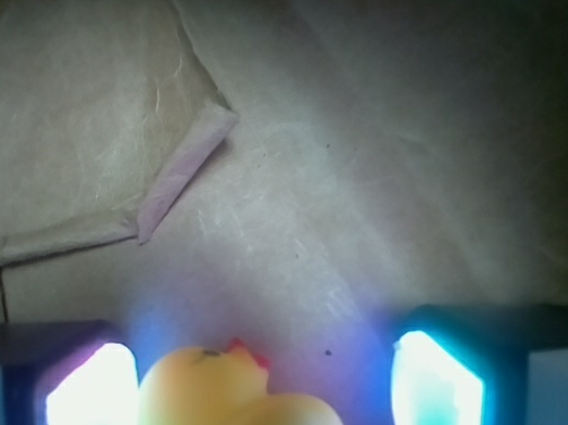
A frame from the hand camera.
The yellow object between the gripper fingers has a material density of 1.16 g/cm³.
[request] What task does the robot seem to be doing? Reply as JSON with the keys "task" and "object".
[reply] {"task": "grasping or positioning around an object", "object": "yellow toy-like item with a red part"}
[request] Guess how far the surface at 158,48 is from the lens. (in metres) Roughly is fine. Digits only.
[reply] 0.06
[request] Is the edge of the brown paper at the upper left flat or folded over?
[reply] Folded over
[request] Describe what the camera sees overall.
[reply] A creased, brownish paper-like surface fills most of the view, with a folded edge at the upper left. At the bottom, a yellow toy-like object with a red part sits between two dark gripper fingers that have brightly glowing faces. The right side of the scene is darker.
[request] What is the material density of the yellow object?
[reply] The yellow object's material density is 1.16 g/cm³.
